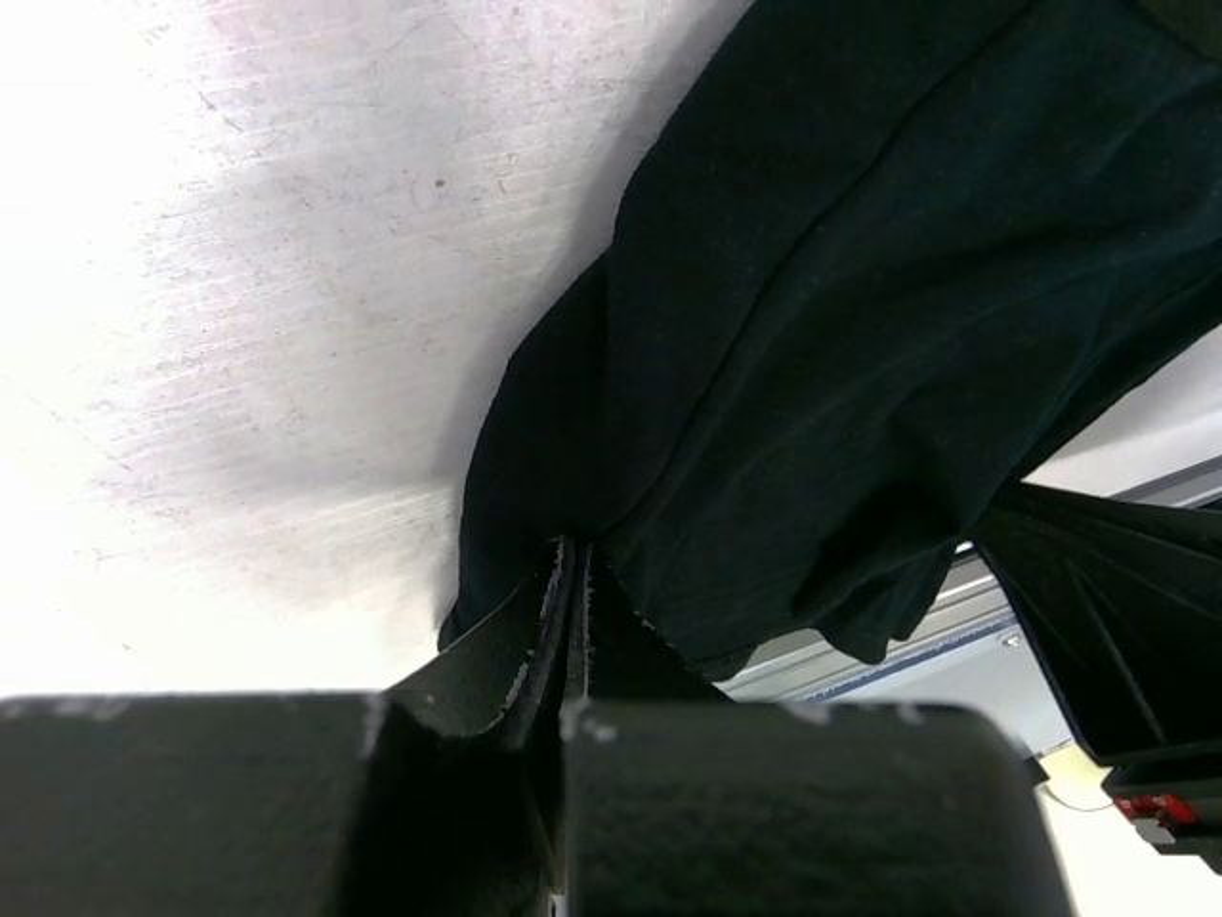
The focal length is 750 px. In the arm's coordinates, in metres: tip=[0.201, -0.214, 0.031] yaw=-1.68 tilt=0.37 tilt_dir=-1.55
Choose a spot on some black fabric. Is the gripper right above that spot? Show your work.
Black fabric: pixel (919, 230)
Spot straight below the gripper: (568, 521)
Gap right in the picture ≈ 0.069 m
Gap up in the picture ≈ 0.052 m
Picture right, in the arm's axes = (cos(yaw), sin(yaw)) = (cos(-1.68), sin(-1.68)) = (-0.109, -0.994)
Picture up, in the arm's axes = (-sin(yaw), cos(yaw)) = (0.994, -0.109)
Move = gap right × picture right + gap up × picture up = 0.069 × (-0.109, -0.994) + 0.052 × (0.994, -0.109) = (0.044, -0.074) m
New position = tip + move = (0.201, -0.214) + (0.044, -0.074) = (0.245, -0.288) m
Length of the move = √(0.044² + (-0.074)²) = 0.086 m
Lined up (within 0.02 m)? 0.086 ≥ 0.02, so no
